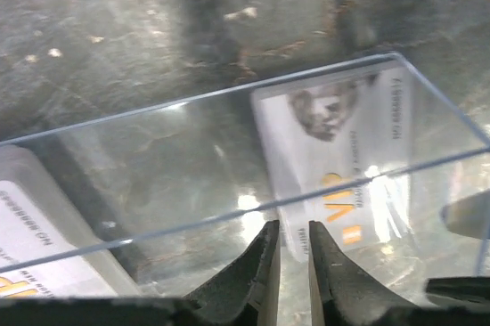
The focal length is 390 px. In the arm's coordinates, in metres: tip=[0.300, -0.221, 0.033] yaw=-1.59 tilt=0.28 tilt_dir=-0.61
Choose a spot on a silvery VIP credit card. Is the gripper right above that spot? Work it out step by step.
Silvery VIP credit card: pixel (333, 118)
Where the gripper would land: (287, 200)
Offset right in the image ≈ 0.016 m
Offset up in the image ≈ 0.039 m
Image right, in the arm's axes = (cos(yaw), sin(yaw)) = (cos(-1.59), sin(-1.59)) = (-0.019, -1.000)
Image up, in the arm's axes = (-sin(yaw), cos(yaw)) = (1.000, -0.019)
Move = offset right * image right + offset up * image up = 0.016 * (-0.019, -1.000) + 0.039 * (1.000, -0.019) = (0.039, -0.017) m
Goal = tip + move = (0.300, -0.221) + (0.039, -0.017) = (0.339, -0.238) m
Length of the move = sqrt(0.039^2 + (-0.017)^2) = 0.043 m
Lined up (within 0.02 m)? 0.043 >= 0.02, so no
